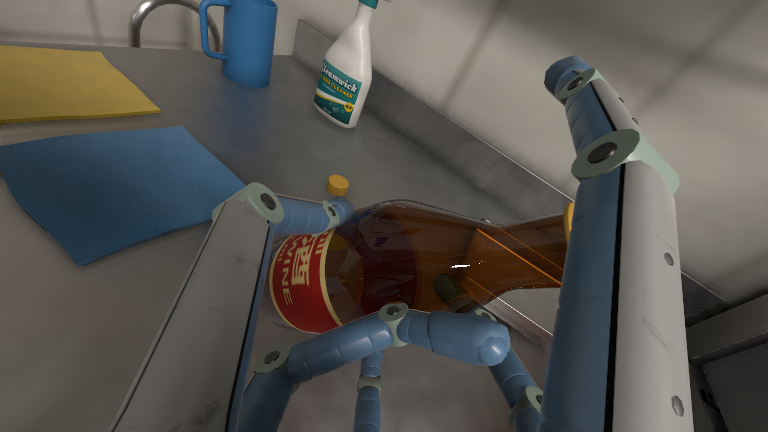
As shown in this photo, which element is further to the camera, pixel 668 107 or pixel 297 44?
pixel 297 44

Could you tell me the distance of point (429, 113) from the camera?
2.046 feet

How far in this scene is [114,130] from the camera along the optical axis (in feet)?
1.135

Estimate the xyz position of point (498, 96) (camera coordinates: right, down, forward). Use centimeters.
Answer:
(22.7, -23.7, 55.8)

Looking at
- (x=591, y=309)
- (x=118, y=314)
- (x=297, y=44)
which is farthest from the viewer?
(x=297, y=44)

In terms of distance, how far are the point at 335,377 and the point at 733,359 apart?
0.620m

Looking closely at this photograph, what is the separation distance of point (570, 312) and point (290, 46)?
36.36 inches

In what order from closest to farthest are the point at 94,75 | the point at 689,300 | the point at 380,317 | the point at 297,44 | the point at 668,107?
the point at 380,317 → the point at 94,75 → the point at 668,107 → the point at 689,300 → the point at 297,44

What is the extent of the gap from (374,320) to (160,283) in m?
0.236

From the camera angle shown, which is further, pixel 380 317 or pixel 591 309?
pixel 380 317

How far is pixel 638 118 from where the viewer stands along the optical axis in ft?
1.522

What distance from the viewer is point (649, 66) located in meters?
0.434

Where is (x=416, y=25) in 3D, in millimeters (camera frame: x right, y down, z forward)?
(68, -397, 586)

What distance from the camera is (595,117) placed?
72 mm

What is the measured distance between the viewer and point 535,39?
1.620ft

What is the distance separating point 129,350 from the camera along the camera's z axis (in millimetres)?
207

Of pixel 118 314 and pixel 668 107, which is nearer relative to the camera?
pixel 118 314

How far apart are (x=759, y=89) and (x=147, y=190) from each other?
79.0cm

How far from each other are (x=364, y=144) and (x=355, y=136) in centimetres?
2.8

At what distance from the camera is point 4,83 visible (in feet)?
1.074

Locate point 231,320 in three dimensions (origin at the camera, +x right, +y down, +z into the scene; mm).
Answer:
(-26, 18, 48)

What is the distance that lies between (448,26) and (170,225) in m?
0.583

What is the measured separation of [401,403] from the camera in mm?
253
